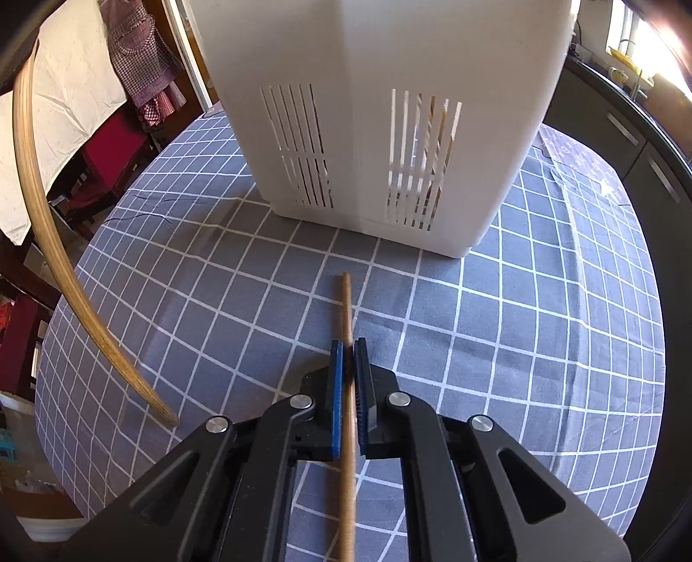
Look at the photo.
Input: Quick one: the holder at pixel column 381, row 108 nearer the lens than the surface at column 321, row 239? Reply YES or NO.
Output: YES
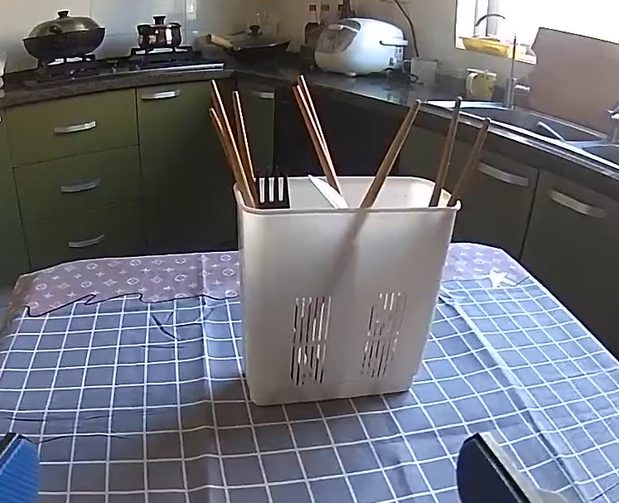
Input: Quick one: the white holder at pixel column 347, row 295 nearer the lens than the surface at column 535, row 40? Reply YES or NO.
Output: YES
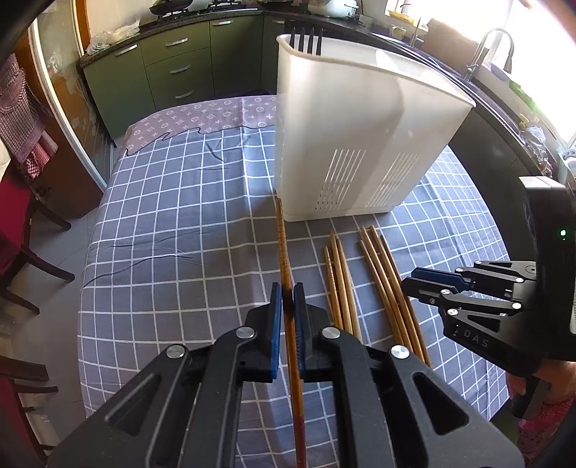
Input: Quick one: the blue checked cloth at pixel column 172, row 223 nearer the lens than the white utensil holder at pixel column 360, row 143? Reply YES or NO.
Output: NO
